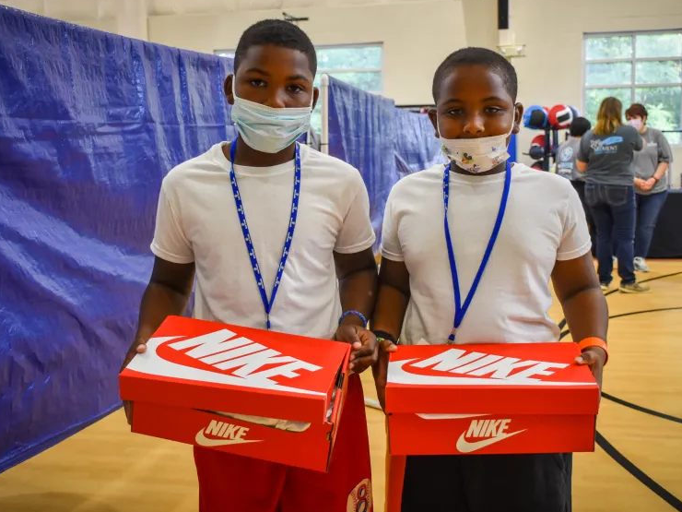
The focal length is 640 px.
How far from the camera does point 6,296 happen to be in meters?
1.69

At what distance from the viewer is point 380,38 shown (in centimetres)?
1060

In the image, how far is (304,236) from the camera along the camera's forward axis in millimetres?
1164

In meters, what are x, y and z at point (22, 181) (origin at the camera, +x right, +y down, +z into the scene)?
(-0.85, -0.20, 1.74)

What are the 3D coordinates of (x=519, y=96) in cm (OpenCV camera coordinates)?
(281, -251, 997)

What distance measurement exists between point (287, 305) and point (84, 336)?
1.06 metres

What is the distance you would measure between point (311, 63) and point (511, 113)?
0.39 meters

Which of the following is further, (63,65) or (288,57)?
(63,65)

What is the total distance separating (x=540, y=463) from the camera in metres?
1.08

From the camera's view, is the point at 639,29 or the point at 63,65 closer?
the point at 63,65

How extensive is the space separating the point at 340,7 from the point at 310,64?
1015 cm

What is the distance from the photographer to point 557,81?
9980 mm

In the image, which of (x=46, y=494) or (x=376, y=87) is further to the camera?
(x=376, y=87)

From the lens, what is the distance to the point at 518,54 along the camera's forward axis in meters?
9.85

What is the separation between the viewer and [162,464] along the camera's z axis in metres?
2.38

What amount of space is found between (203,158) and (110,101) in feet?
3.38

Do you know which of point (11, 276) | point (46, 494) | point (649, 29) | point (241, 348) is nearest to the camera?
point (241, 348)

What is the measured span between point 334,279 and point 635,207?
4.70 meters

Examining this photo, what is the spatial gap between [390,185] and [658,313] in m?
2.74

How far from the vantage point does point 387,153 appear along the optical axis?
20.3 feet

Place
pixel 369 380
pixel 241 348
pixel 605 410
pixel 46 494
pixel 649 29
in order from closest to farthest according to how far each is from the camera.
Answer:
pixel 241 348 → pixel 46 494 → pixel 605 410 → pixel 369 380 → pixel 649 29

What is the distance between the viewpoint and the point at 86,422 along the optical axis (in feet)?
6.50

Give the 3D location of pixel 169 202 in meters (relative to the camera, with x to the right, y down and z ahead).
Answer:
(-0.31, -0.10, 1.18)
